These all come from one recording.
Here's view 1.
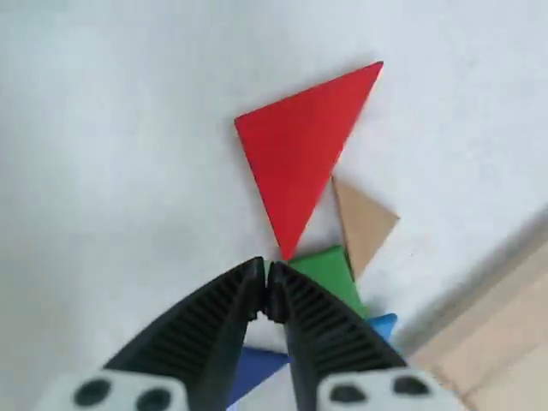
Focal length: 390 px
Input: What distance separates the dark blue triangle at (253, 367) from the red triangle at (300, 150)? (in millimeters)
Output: ~104 millimeters
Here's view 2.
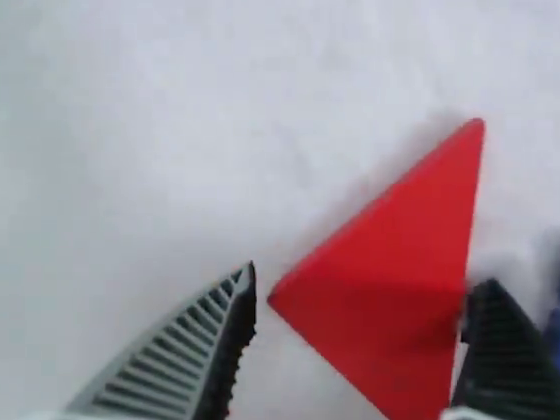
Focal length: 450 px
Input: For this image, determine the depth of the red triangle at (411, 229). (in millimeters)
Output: ~106 millimeters
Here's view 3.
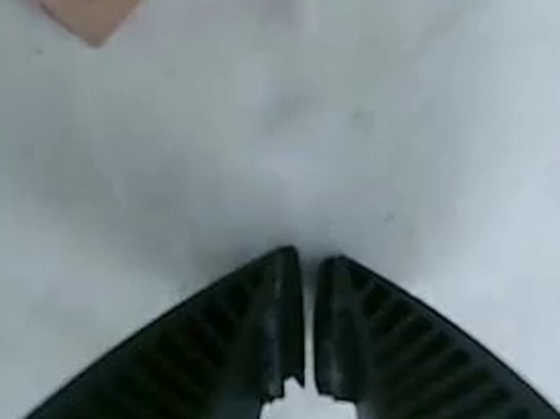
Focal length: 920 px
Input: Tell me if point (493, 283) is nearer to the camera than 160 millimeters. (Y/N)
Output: Y
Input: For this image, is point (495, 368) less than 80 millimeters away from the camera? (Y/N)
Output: N
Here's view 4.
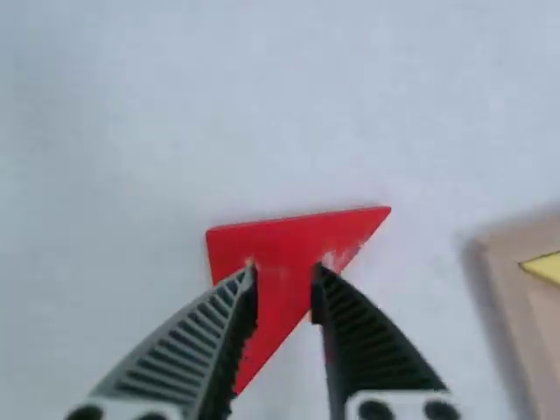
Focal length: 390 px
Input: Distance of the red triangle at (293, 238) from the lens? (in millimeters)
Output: ~147 millimeters
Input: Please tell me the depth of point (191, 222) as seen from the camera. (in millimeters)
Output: ~160 millimeters
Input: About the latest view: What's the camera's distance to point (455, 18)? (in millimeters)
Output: ~139 millimeters
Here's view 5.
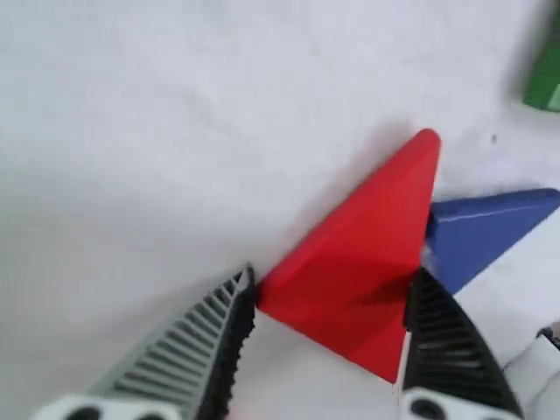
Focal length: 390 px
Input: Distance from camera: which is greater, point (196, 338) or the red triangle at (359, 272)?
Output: The red triangle at (359, 272)
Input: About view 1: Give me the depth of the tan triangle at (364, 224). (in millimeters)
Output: ~172 millimeters
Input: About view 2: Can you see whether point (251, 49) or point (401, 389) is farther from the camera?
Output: Point (401, 389)
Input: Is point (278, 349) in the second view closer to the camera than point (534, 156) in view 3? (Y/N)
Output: N
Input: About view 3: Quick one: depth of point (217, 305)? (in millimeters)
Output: ~110 millimeters
